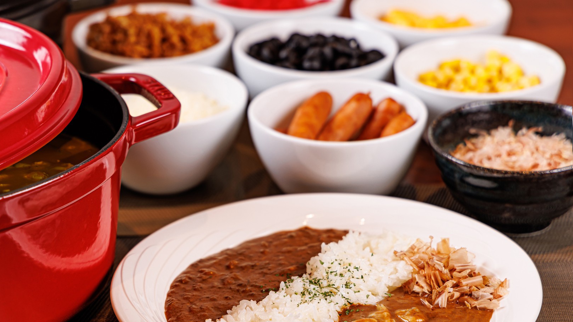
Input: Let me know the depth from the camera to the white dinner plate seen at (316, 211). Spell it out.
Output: sixty-six centimetres
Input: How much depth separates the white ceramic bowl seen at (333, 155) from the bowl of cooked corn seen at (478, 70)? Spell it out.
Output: eleven centimetres
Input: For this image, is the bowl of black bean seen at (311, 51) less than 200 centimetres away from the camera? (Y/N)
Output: Y
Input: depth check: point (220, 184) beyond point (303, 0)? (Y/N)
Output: N
